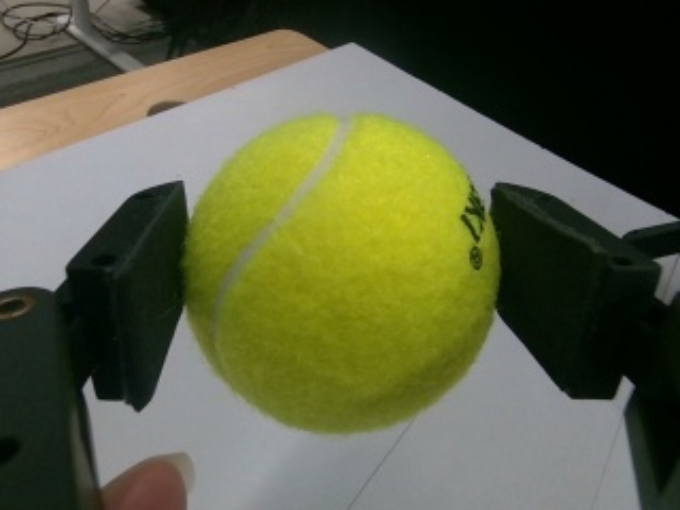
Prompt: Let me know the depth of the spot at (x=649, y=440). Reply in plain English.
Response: Roughly 7.4 cm from the viewpoint.

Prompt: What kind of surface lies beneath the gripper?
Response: A flat, whitish tabletop or board

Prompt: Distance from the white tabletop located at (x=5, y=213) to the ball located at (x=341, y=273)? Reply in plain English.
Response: About 28.1 cm apart.

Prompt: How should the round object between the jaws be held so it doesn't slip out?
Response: Squeeze gently on opposite sides, across its middle

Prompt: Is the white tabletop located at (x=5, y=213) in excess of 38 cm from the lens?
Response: nope

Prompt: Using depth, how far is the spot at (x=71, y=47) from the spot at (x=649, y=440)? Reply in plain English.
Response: The distance is about 207.1 cm.

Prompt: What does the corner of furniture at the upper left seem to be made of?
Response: Light-coloured wood

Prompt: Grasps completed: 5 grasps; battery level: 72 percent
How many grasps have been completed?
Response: 5 grasps

